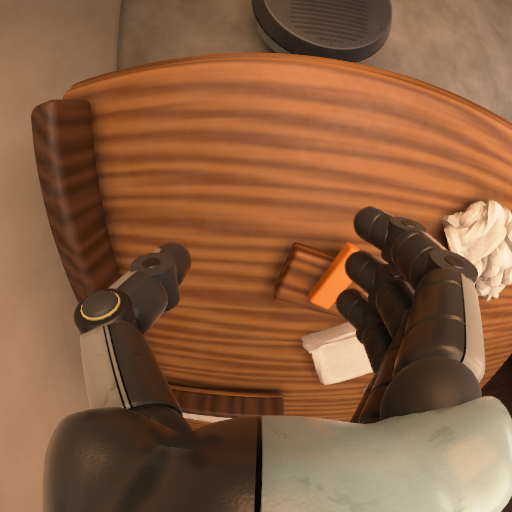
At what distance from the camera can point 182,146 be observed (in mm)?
420

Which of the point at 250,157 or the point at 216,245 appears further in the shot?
the point at 216,245

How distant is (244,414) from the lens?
685 mm

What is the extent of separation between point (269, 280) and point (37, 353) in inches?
35.18

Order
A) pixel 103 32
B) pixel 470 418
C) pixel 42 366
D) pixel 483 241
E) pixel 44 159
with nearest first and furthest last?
pixel 470 418
pixel 44 159
pixel 483 241
pixel 42 366
pixel 103 32

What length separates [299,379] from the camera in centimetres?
75.6

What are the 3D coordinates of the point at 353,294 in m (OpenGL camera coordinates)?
(0.067, -0.026, -0.162)

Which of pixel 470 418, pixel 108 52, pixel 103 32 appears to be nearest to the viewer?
pixel 470 418

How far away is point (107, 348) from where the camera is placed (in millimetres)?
73

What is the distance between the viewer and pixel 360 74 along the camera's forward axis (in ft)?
1.12

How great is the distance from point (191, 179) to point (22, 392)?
0.93 meters

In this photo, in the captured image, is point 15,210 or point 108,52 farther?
point 108,52

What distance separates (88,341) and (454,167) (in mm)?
634

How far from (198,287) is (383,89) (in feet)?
1.89

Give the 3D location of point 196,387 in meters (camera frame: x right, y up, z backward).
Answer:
(-0.215, -0.475, -0.808)

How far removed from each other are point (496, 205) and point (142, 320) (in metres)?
0.67

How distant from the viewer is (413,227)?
4.34 inches

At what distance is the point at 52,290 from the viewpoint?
29.69 inches

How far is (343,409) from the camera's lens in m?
0.88

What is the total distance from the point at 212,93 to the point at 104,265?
41.4 cm

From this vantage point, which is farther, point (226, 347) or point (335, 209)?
point (226, 347)

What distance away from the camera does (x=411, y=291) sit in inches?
4.42

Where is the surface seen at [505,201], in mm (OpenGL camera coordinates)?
(663, 145, -422)
